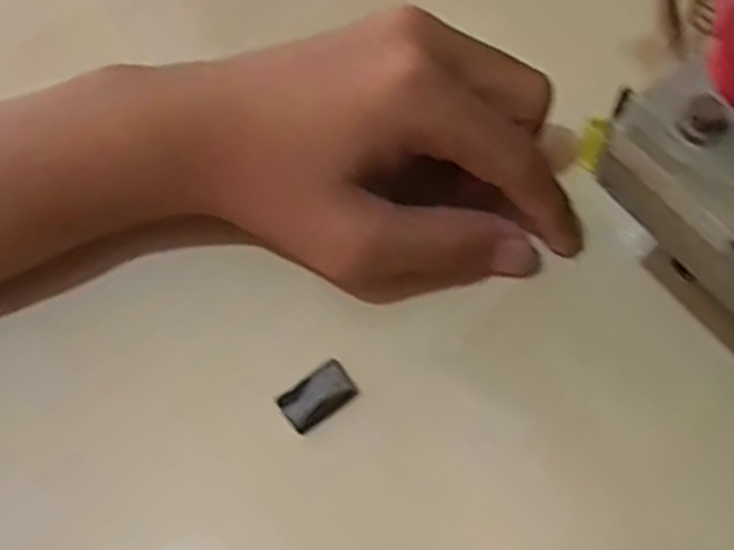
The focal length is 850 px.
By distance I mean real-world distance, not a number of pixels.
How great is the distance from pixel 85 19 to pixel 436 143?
0.614 feet

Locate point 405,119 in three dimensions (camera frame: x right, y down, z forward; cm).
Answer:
(1.1, -4.5, 24.3)

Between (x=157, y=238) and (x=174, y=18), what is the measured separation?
0.425 feet

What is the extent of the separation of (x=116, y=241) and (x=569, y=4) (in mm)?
289

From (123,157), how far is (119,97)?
19 millimetres

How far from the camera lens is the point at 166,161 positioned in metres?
0.273

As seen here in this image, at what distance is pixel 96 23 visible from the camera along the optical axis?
0.359 meters

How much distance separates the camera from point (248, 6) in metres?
0.394

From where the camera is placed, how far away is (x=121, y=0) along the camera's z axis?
360mm

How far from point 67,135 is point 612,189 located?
16.6cm

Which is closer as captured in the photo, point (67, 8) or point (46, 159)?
point (46, 159)

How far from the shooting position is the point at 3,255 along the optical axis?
284 millimetres

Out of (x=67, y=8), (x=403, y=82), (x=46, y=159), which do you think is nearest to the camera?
(x=403, y=82)

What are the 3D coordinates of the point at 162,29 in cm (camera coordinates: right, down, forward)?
(-8.8, -10.7, 37.6)

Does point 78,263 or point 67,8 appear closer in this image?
point 78,263

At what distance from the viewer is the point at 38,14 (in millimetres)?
364

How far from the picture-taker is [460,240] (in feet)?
0.889

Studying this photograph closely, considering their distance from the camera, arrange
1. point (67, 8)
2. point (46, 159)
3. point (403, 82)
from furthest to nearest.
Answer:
point (67, 8) → point (46, 159) → point (403, 82)

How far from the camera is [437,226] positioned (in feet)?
0.879

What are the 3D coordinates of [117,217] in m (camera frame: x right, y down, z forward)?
(-0.081, -0.019, 0.286)

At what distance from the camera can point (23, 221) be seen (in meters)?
0.279

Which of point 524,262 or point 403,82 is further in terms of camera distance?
point 524,262

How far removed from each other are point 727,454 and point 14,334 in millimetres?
239
